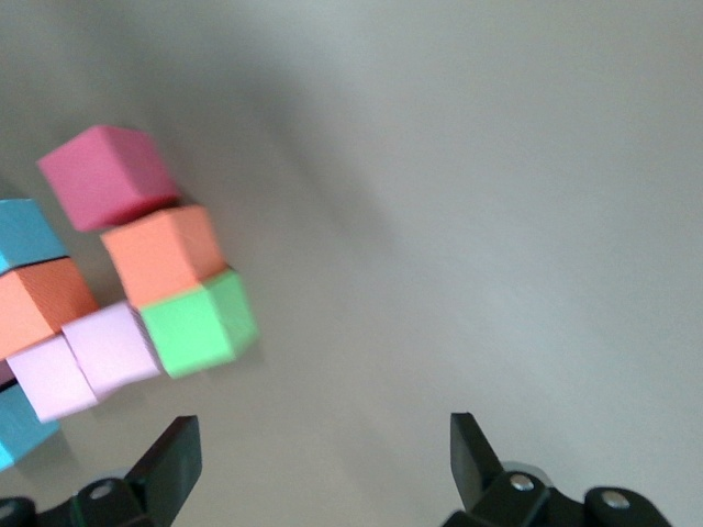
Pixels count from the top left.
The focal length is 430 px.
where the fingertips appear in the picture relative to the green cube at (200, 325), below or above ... Below
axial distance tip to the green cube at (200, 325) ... 171 mm
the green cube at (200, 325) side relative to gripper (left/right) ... Left
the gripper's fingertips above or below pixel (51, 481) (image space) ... Above
